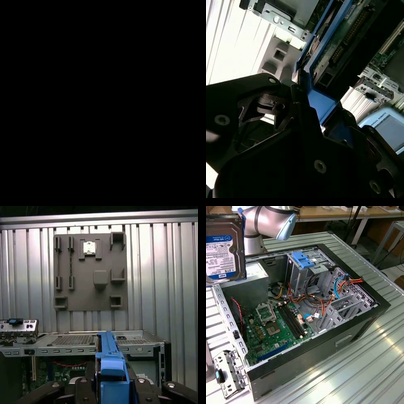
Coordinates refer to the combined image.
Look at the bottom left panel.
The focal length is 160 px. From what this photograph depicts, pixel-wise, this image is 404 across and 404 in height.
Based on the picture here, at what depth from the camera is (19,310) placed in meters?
0.466

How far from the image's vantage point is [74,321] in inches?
18.20

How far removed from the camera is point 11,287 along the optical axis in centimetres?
46.5

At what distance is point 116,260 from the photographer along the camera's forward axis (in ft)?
1.499

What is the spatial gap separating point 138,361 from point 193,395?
0.723 feet

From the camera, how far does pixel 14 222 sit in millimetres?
467

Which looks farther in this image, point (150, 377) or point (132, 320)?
point (132, 320)

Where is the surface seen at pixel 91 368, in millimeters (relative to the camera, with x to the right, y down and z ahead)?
(-6, 52, 134)

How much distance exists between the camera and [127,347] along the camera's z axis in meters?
0.292

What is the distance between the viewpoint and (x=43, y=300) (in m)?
0.465

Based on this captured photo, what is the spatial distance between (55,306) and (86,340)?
0.139 metres

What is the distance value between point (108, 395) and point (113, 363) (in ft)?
0.074

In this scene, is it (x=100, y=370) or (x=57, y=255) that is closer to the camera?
(x=100, y=370)

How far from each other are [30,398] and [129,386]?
63 mm

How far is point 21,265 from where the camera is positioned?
0.465 meters

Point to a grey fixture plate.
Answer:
(90, 271)

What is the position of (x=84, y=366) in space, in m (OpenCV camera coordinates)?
(-0.039, 0.170, 0.446)

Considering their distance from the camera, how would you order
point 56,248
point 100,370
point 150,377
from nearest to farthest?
point 100,370 < point 150,377 < point 56,248
